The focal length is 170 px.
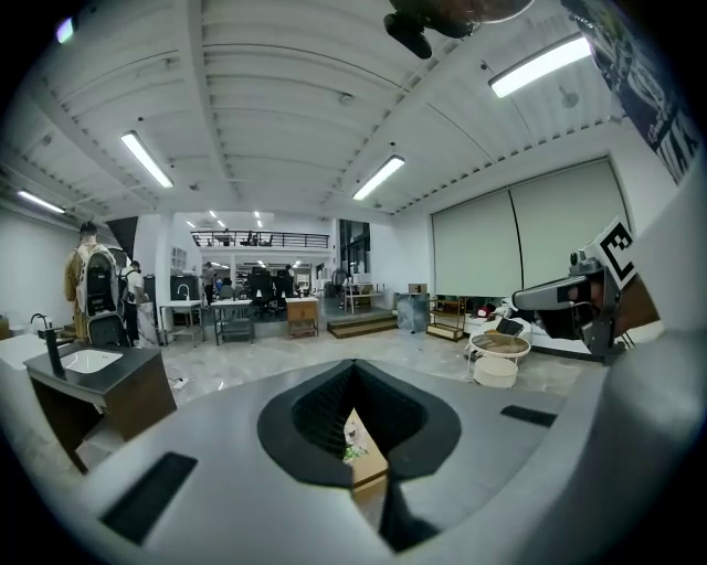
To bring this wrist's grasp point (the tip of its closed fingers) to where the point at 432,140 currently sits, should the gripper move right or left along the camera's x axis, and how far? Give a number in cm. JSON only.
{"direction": "right", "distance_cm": 104.4}

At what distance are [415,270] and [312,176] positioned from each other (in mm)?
3014

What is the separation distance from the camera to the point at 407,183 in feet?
9.261

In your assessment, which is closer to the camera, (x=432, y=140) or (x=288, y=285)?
(x=432, y=140)

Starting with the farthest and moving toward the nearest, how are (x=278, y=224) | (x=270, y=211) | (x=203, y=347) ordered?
(x=278, y=224), (x=270, y=211), (x=203, y=347)

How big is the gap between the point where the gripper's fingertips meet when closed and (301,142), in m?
2.545

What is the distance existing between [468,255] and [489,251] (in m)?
0.424

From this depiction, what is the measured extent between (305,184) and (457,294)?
3.659m

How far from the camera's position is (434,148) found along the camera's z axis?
1821mm

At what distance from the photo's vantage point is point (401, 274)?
4.285 m

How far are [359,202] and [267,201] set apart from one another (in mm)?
2010

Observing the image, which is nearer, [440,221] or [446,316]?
[446,316]

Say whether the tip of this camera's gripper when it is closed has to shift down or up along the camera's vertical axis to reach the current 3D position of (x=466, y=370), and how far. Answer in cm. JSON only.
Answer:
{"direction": "down", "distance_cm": 104.4}

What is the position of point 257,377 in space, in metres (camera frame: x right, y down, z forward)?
(-1.126, 1.172, 1.657)

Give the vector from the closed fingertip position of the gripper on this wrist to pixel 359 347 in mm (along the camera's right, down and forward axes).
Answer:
(111, 1091, 2595)

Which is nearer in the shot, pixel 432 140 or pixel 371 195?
pixel 432 140

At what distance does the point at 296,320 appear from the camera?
10.157ft

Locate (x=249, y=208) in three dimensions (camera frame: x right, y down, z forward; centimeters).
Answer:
(-214.1, -149.4, 296.7)

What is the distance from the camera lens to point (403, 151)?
77.19 inches

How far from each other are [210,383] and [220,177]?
274.3 centimetres

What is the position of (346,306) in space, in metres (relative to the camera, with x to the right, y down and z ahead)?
(-0.177, 0.748, 4.659)

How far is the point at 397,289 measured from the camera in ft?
14.580

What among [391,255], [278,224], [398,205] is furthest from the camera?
[278,224]

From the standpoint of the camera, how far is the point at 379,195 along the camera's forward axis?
10.971 feet

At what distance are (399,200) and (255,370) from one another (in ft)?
13.610

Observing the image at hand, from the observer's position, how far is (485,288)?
2.567 meters

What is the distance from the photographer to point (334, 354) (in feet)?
7.919
